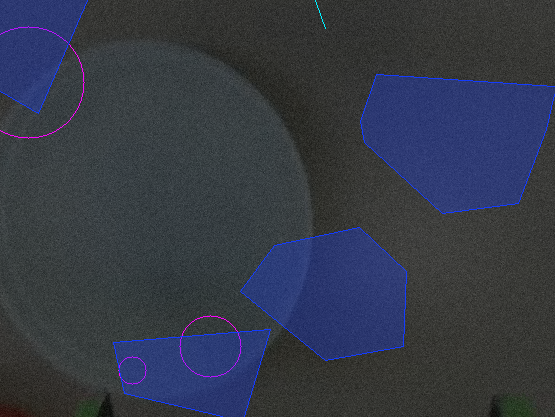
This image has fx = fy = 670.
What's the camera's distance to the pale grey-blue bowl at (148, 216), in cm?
25.5

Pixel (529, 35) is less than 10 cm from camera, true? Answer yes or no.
No.

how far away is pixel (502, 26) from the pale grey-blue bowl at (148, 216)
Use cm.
15.1

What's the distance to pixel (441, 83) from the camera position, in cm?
23.7

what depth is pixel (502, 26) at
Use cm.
23.1

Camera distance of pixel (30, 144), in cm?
22.5

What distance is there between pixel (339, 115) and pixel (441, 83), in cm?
3.9

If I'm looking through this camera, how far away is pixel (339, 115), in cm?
24.4

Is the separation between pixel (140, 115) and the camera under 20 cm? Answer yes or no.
No.

